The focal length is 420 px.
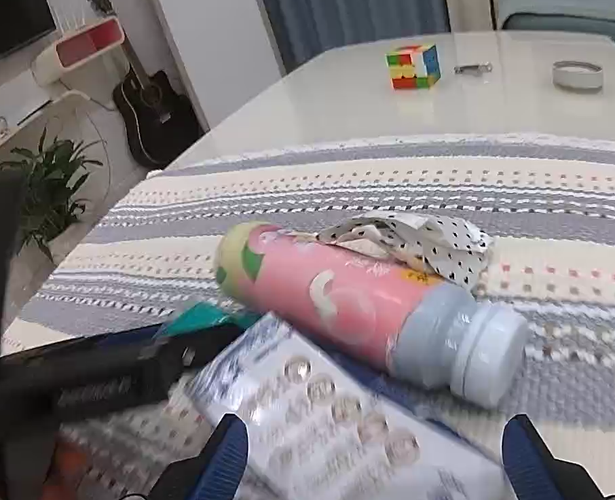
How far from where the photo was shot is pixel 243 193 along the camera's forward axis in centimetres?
41.9

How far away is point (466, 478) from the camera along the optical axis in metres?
0.106

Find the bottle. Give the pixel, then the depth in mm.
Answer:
[360,306], 173 mm

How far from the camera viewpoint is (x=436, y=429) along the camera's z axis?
0.407 ft

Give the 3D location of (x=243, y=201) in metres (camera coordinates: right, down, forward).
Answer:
(-0.063, -0.048, 0.405)

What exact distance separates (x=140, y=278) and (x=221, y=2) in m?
1.860

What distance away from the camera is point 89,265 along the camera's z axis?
0.414 metres

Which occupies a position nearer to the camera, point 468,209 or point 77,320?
point 468,209

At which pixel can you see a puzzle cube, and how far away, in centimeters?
[414,68], 53.2 centimeters

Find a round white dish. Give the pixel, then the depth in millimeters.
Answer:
(578, 76), 421 millimeters

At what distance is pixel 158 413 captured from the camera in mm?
222

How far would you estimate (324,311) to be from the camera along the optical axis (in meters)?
0.184

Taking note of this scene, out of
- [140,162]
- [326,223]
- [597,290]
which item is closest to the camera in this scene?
[597,290]

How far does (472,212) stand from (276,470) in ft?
0.711

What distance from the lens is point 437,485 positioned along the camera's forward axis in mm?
108

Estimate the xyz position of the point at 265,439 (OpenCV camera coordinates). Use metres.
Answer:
(-0.018, 0.069, 0.144)

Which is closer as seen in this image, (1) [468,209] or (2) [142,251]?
(1) [468,209]

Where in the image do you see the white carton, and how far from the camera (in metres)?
(360, 455), 0.126 metres

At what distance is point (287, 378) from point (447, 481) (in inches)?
3.01

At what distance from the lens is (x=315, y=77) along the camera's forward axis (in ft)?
2.558

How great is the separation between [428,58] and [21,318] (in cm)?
60.9
